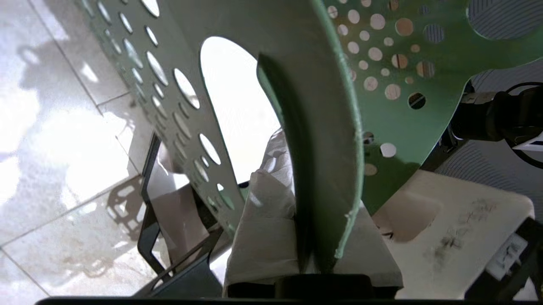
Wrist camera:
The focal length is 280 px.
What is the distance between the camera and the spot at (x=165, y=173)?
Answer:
around 54.5 cm
